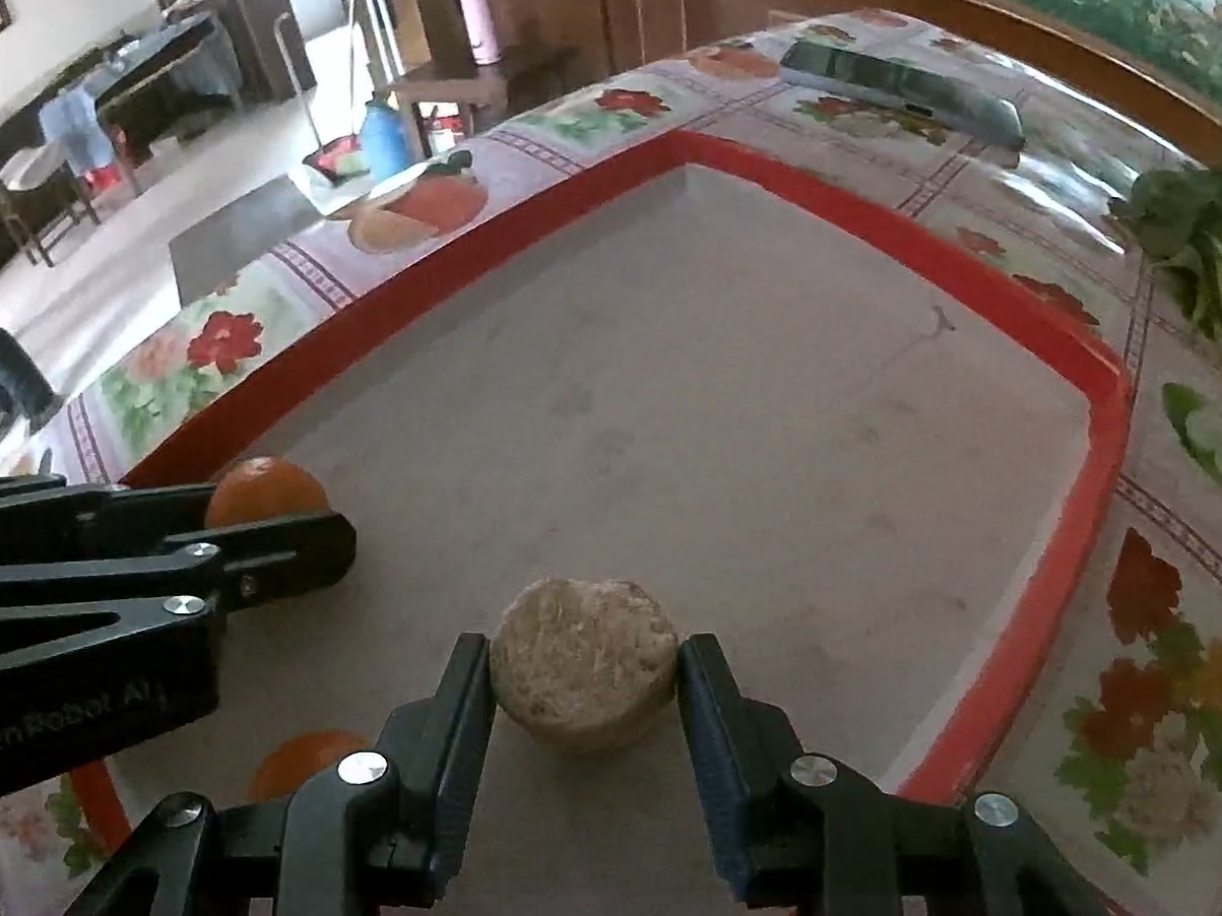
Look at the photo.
Find the true width of the white chunk at (x=581, y=658). Reply in plain English. From the image, the width of the white chunk at (x=581, y=658) is estimated at 3.4cm.
hey which is further back, the orange at (x=259, y=488) or the white chunk at (x=581, y=658)
Reply in plain English. Comparing the orange at (x=259, y=488) with the white chunk at (x=581, y=658), the object at greater depth is the orange.
